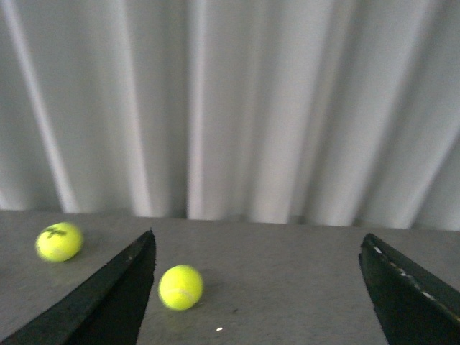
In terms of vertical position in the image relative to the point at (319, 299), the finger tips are further up.
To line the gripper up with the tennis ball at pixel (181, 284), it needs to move 85mm left.
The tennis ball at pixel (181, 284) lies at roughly 444mm from the camera.
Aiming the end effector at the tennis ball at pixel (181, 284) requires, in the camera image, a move down.
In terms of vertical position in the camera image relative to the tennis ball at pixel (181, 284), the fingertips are further up.
